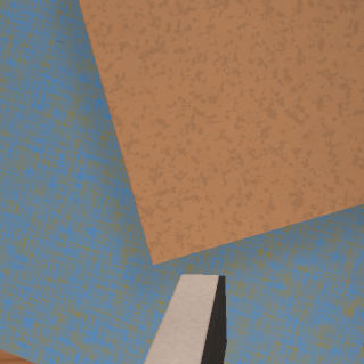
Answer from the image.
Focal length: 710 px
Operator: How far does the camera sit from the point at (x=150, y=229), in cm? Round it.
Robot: 38 cm
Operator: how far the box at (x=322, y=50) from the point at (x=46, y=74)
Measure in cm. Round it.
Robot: 17 cm
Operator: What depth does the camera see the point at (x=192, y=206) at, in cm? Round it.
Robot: 37 cm
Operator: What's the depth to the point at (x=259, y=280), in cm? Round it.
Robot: 39 cm
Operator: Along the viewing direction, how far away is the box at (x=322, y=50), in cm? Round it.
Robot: 35 cm
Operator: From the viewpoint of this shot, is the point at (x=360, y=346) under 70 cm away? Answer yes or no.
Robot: yes
